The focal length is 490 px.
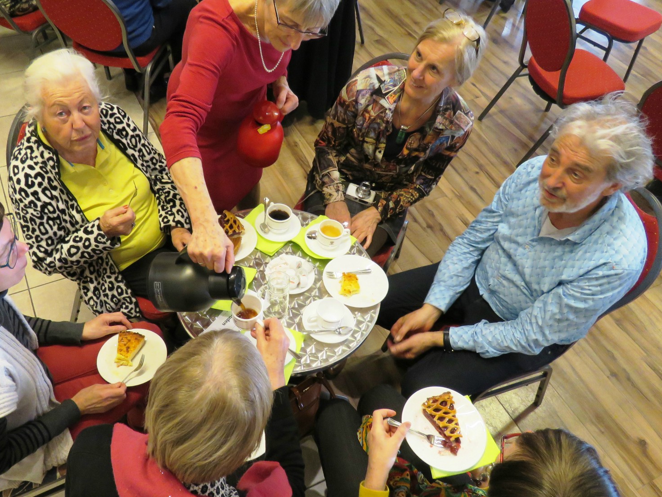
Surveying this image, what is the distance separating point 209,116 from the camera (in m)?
2.13

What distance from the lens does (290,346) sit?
158cm

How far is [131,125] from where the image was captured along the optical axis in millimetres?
1926

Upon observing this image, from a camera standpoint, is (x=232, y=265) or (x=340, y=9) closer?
(x=232, y=265)

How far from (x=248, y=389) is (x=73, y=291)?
1904 mm

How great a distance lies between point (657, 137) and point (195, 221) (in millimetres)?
2710

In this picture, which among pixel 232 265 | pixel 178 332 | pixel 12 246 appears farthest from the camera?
pixel 178 332

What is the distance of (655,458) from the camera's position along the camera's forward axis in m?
2.47

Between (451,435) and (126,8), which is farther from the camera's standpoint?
(126,8)

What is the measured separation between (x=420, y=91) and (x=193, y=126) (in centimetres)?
95

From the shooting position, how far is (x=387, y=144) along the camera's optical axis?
2281mm

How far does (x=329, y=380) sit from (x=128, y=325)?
1.03m

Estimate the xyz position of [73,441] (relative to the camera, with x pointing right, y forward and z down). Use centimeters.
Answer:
(-81, 147, 61)

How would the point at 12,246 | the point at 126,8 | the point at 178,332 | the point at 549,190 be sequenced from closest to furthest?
the point at 12,246 < the point at 549,190 < the point at 178,332 < the point at 126,8

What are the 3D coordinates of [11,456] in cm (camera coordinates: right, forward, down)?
(-89, 128, 58)

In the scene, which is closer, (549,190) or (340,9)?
(549,190)

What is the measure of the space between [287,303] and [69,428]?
2.64 ft

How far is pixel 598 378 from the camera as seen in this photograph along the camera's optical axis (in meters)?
2.71

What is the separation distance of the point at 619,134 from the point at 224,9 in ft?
4.60

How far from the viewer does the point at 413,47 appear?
4.46 m

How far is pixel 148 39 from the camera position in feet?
9.61

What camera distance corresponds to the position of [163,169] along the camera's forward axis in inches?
79.6

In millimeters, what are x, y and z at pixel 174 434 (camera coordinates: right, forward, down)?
(-308, 935, 363)
